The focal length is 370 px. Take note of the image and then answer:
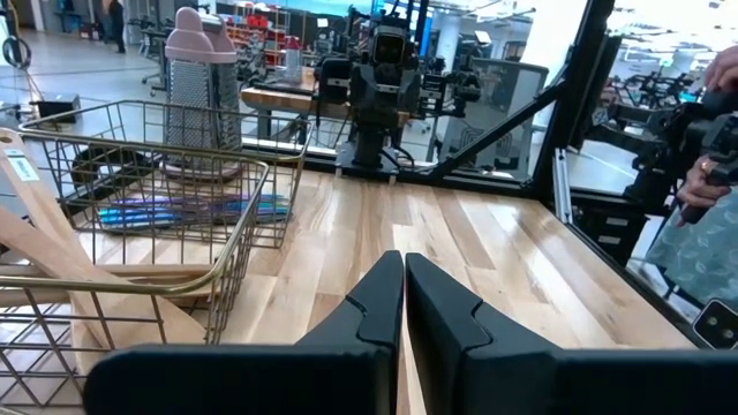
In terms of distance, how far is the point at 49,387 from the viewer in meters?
0.27

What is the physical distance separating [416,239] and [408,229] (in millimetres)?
31

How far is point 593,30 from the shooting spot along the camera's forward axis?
73.7 centimetres

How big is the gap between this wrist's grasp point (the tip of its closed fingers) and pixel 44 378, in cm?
32.2

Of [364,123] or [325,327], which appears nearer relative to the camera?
[325,327]

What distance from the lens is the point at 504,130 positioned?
32.83 inches

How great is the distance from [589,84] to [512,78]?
1930mm

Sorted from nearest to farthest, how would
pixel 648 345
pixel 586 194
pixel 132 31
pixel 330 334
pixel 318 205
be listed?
pixel 330 334
pixel 648 345
pixel 318 205
pixel 586 194
pixel 132 31

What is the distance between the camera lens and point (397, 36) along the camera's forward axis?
0.53m

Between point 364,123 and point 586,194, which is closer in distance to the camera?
point 364,123

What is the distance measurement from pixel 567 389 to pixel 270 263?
46.9cm

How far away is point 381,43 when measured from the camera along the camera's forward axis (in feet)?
1.76

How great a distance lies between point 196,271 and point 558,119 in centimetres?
78.3

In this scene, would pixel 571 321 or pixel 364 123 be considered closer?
pixel 571 321

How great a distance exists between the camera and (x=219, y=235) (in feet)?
1.68

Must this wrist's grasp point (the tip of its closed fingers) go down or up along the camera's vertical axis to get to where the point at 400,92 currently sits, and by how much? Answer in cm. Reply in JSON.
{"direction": "up", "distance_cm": 19.7}

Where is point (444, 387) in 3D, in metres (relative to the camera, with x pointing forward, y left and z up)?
(0.070, -0.014, -0.033)

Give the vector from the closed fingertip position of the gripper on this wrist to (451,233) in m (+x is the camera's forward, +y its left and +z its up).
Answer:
(0.526, -0.126, -0.020)

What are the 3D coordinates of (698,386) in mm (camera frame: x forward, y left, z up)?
(35, -31, -17)

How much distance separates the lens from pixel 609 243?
1.14 m

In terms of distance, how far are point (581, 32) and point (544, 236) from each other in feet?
1.39

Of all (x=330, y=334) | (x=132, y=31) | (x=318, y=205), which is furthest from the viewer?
(x=132, y=31)

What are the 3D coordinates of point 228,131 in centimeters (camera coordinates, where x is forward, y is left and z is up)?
(66.7, 25.6, 14.1)

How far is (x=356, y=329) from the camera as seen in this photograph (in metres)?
0.06

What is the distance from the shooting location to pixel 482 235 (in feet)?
2.11

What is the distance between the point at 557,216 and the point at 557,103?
25.0 cm

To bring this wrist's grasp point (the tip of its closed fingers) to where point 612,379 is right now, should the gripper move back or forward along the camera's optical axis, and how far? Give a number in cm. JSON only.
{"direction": "back", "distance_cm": 7.5}
